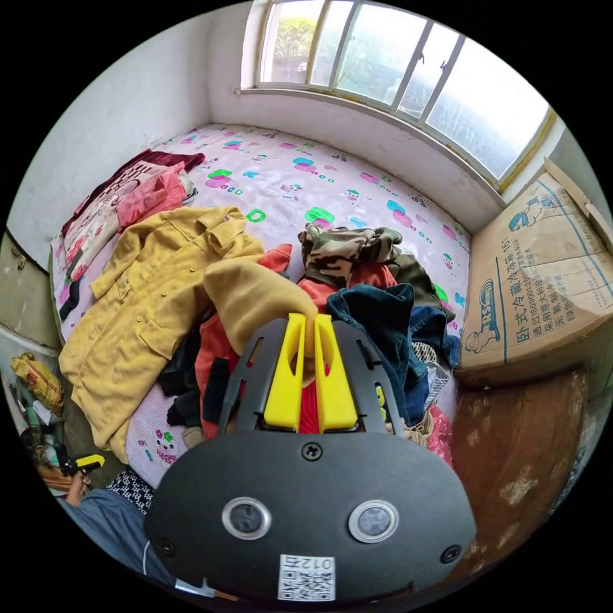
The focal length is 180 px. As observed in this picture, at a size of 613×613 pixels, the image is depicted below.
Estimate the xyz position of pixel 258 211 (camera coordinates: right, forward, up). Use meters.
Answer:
(-0.241, 0.811, 0.501)

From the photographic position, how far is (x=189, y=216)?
63.5 centimetres

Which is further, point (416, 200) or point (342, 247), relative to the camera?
point (416, 200)

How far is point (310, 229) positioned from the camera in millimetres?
607

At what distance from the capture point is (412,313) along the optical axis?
0.57 meters

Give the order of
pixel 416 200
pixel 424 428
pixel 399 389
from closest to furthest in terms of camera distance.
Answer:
1. pixel 399 389
2. pixel 424 428
3. pixel 416 200

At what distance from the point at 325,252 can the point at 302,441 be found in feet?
1.68

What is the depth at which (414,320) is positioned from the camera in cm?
55.7

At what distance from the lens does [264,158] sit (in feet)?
3.38

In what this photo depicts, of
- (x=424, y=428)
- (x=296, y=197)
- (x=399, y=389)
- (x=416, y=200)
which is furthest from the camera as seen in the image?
(x=416, y=200)

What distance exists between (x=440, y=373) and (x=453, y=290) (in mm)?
662

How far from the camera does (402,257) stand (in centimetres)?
63.2

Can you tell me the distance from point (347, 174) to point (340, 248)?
3.430ft

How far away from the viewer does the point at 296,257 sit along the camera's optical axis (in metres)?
0.74

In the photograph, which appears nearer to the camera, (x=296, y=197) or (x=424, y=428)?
(x=424, y=428)

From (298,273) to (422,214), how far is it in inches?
44.68

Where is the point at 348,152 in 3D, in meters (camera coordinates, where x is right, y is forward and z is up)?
(0.393, 1.246, 1.452)

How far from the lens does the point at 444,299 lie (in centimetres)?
80.5

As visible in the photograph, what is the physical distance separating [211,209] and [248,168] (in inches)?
22.22

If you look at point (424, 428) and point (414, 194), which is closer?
point (424, 428)

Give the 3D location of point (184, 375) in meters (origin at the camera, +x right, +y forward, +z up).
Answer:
(-0.393, 0.482, -0.210)

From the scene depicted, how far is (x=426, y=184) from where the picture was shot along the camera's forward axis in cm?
111.6

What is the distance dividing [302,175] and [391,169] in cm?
88.3
